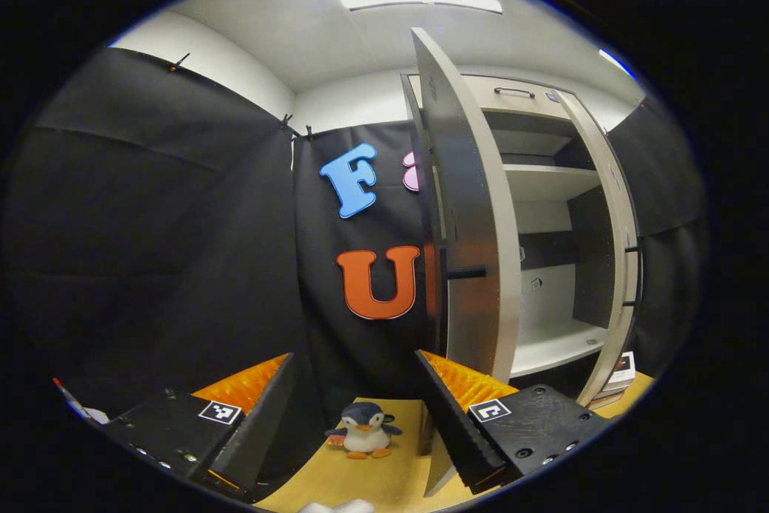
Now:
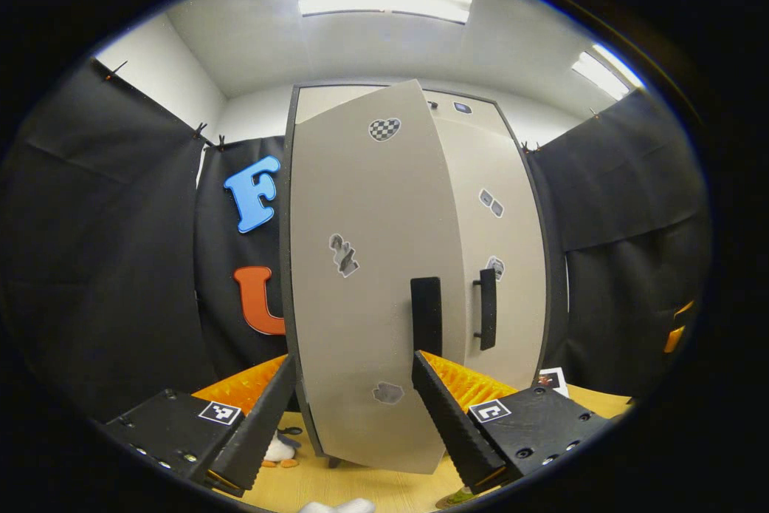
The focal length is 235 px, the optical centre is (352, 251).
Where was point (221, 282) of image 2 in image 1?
[323, 268]
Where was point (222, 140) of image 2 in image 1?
[309, 130]
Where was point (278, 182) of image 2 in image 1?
[378, 167]
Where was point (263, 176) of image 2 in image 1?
[361, 162]
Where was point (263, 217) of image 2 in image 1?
[365, 202]
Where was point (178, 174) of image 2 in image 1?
[273, 161]
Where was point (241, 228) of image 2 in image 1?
[343, 213]
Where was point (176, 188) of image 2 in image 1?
[272, 175]
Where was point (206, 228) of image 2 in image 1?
[306, 215]
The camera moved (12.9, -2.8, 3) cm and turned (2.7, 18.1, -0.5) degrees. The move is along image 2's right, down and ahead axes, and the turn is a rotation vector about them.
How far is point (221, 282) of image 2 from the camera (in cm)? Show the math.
Same point in image 1: (323, 268)
Lens distortion: too large to triangulate
Estimated depth ≈ 89.8 cm
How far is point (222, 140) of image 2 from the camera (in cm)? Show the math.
Same point in image 1: (309, 130)
Lens distortion: too large to triangulate
Estimated depth ≈ 97.6 cm
